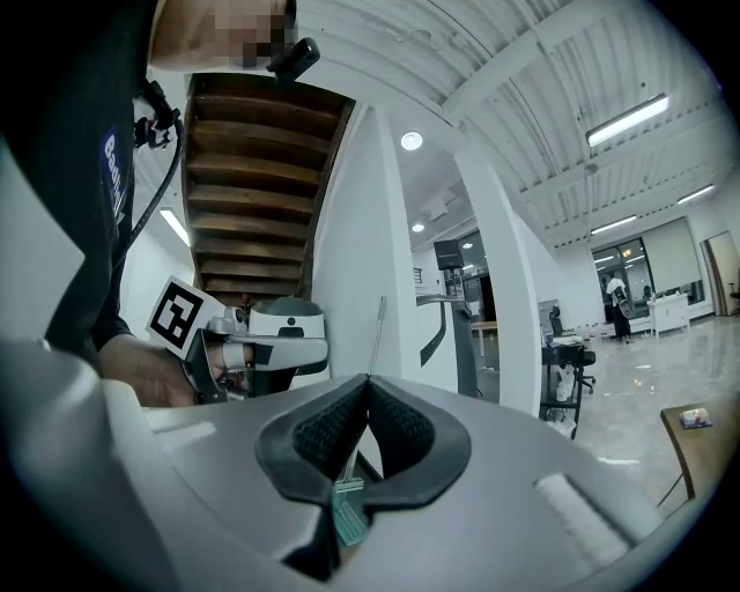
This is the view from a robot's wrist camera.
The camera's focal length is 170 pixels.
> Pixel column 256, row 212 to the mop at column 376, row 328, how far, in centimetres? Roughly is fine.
Approximately 154 centimetres.
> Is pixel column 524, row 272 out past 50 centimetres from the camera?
Yes.
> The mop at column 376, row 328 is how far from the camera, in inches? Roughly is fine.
Approximately 28 inches.
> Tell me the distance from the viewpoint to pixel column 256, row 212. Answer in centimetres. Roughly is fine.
Approximately 138 centimetres.
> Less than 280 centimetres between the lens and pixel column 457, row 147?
Yes.
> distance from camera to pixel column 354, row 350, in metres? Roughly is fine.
Approximately 0.89 metres.
